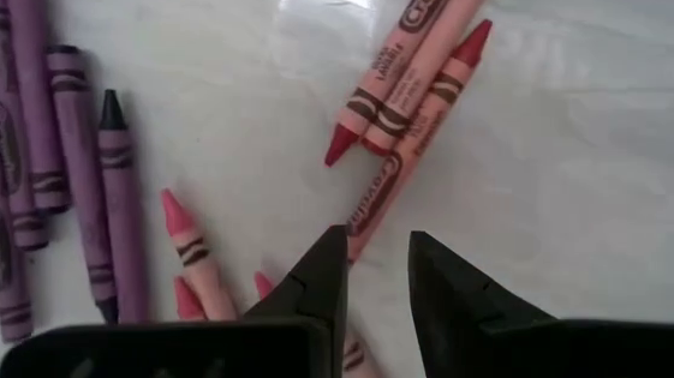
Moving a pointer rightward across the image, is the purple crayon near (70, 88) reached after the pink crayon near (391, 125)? no
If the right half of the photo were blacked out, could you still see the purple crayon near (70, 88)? yes
